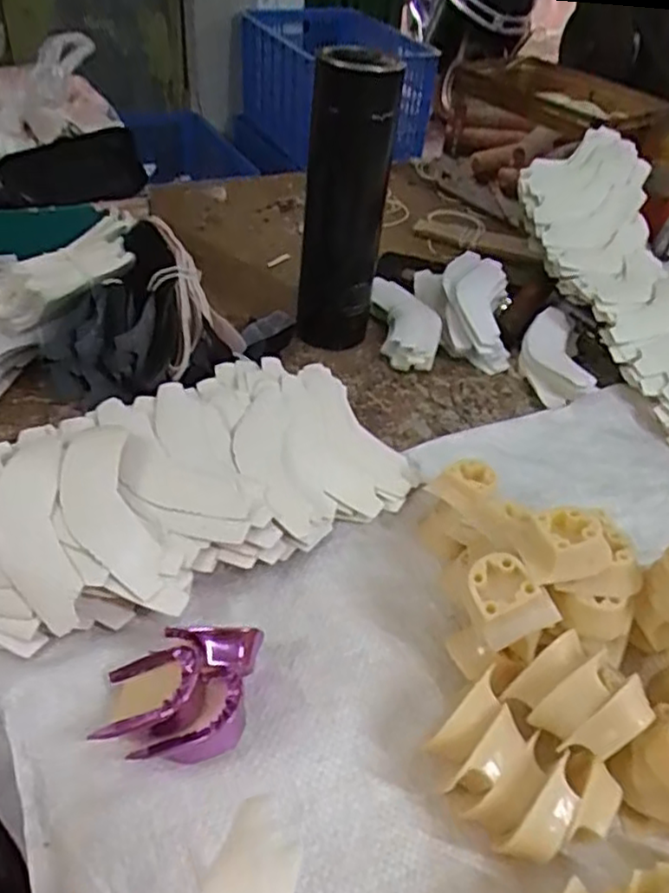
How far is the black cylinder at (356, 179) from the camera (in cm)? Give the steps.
Opposite edges: (362, 46), (320, 347)
Physical span ~ 24.9 cm
Span in the image = sqrt((362 - 320)**2 + (347 - 46)**2) = 304 px
Focal length ~ 680 px
Distance = focal length * physical span / span in the image = 680 * 24.9 / 304 = 55.7 cm
